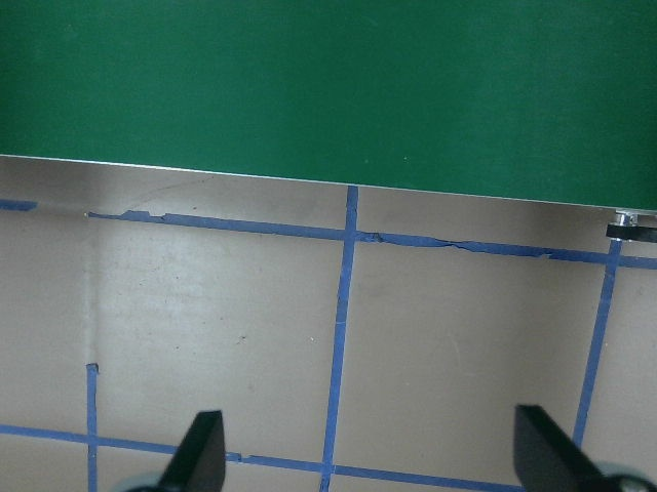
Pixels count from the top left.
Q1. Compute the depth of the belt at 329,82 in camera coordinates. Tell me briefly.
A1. Roughly 13.9 inches from the viewpoint.

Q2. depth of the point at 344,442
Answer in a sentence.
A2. The point at 344,442 sits about 18.8 inches away.

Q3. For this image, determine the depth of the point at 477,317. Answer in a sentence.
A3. It's about 17.6 inches away.

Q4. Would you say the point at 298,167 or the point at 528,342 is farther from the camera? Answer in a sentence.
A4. The point at 528,342 is further.

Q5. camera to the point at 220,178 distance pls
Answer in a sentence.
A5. It's roughly 17.4 inches from the lens.

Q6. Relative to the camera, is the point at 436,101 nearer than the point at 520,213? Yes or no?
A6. Yes

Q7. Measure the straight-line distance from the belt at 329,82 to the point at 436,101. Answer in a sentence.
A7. My estimate is 3.2 inches.

